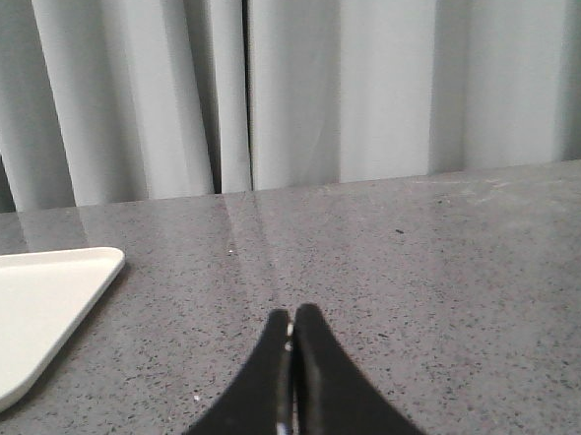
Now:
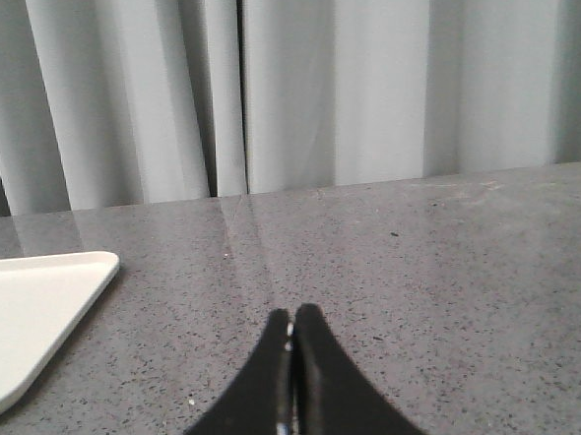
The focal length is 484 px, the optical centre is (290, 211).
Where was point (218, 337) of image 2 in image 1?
[223, 333]
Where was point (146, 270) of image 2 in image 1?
[151, 266]
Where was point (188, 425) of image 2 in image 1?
[193, 421]
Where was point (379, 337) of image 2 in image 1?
[384, 334]
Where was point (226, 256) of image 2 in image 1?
[231, 252]
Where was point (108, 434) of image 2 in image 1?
[114, 429]
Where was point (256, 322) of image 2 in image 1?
[261, 318]
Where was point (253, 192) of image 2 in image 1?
[258, 188]
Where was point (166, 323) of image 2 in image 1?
[172, 319]
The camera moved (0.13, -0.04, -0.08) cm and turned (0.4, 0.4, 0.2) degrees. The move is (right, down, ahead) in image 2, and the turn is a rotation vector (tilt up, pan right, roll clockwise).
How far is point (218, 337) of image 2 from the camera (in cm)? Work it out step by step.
Same point in image 1: (223, 333)
Lens distortion: small
Without the rotation = (223, 333) rotated by (-0.4, -0.4, -0.2) degrees = (220, 337)
Shift in x = 220 - 218 = 2 px, too small to triangulate
Depth ~ 32.7 cm
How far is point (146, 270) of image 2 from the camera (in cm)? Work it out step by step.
Same point in image 1: (151, 266)
Lens distortion: small
Without the rotation = (151, 266) rotated by (-0.4, -0.4, -0.2) degrees = (147, 270)
Shift in x = 147 - 146 = 1 px, too small to triangulate
Depth ~ 44.2 cm
